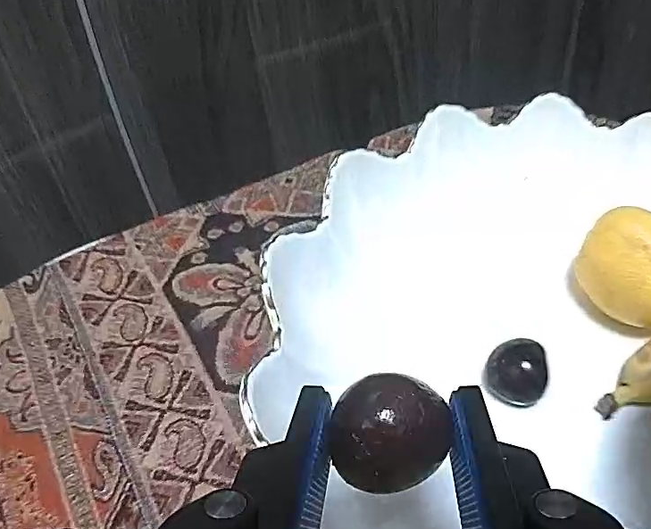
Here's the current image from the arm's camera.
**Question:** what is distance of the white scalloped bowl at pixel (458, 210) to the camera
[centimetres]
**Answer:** Approximately 27.2 centimetres.

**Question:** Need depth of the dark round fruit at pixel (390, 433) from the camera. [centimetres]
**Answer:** Roughly 10.6 centimetres from the viewpoint.

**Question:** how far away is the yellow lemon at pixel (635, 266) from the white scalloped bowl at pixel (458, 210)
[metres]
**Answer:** Just about 0.094 metres.

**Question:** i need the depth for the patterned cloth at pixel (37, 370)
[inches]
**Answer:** About 10.6 inches from the camera.

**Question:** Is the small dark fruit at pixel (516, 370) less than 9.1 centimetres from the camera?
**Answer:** no

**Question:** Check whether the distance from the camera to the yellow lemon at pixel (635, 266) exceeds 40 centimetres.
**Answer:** no

